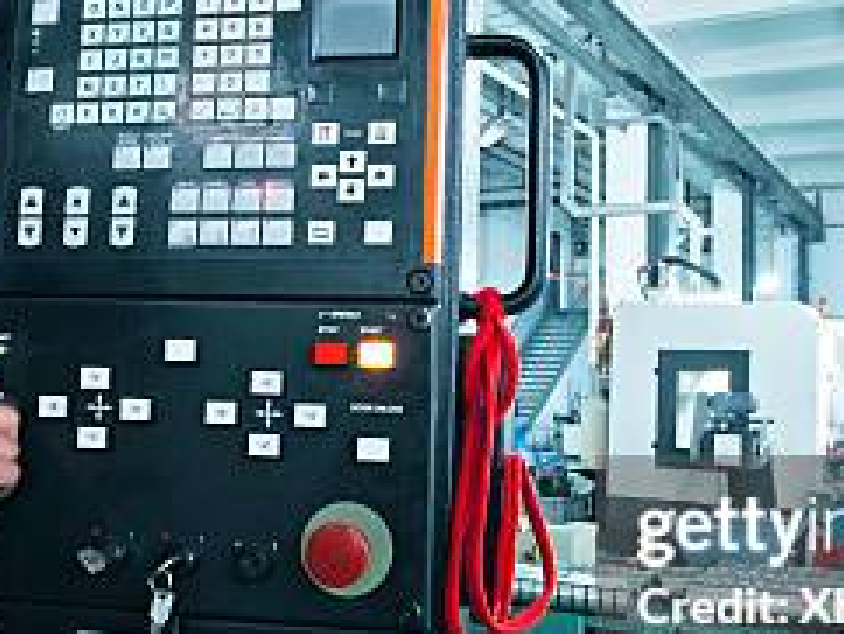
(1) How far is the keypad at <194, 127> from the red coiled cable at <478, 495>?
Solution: 31.9cm.
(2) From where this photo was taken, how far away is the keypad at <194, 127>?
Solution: 91.1cm.
